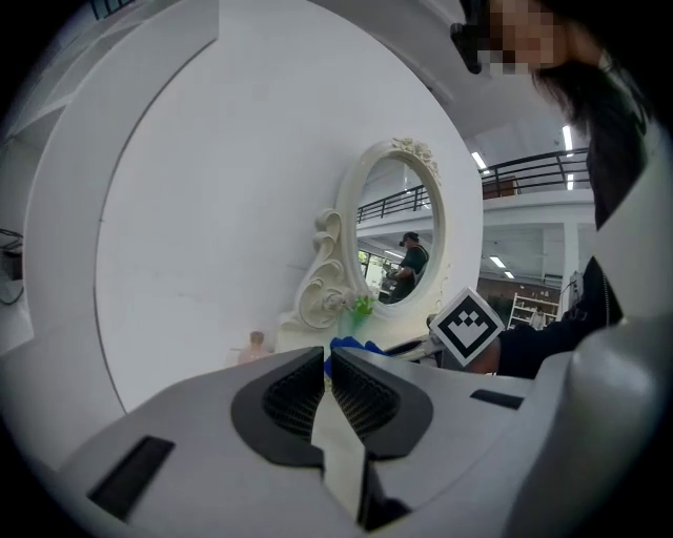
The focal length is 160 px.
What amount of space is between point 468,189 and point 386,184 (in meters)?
0.770

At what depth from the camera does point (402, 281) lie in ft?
1.880

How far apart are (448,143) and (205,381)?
122.8 centimetres

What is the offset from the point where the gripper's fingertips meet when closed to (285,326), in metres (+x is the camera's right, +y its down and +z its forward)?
(-0.128, 0.090, 0.266)

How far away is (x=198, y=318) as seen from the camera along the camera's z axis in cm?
33.2

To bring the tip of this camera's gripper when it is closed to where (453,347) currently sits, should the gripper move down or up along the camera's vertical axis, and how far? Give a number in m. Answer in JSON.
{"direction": "down", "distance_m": 0.032}

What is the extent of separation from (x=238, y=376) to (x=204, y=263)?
39.0 centimetres

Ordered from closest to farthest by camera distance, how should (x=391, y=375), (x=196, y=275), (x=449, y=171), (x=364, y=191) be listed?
(x=391, y=375)
(x=196, y=275)
(x=364, y=191)
(x=449, y=171)

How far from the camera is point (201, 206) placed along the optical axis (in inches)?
12.24

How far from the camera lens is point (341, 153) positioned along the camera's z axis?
413mm

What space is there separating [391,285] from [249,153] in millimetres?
602

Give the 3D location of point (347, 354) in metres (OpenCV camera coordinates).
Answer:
(0.009, 0.056, 0.096)

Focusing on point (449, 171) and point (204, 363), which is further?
point (449, 171)

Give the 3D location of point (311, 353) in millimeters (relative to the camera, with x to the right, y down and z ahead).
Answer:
(-14, 55, 95)

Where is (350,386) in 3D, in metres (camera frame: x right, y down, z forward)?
(0.011, 0.072, 0.084)

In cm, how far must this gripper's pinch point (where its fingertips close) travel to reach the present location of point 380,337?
45.1

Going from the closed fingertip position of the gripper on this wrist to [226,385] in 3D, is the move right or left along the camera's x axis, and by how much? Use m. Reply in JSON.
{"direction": "left", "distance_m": 0.056}

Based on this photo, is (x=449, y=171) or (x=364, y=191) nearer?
(x=364, y=191)

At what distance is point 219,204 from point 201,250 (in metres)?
0.123

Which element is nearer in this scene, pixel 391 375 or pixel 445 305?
pixel 391 375

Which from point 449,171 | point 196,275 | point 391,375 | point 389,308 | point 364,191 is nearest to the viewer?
point 391,375

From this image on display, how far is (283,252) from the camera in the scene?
41.0 centimetres

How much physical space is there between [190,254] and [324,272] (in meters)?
0.346

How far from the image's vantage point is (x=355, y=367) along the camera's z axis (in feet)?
0.265

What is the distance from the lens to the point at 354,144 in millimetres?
419

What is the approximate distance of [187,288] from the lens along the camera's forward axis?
0.319 m

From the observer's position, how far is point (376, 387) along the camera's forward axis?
63 millimetres
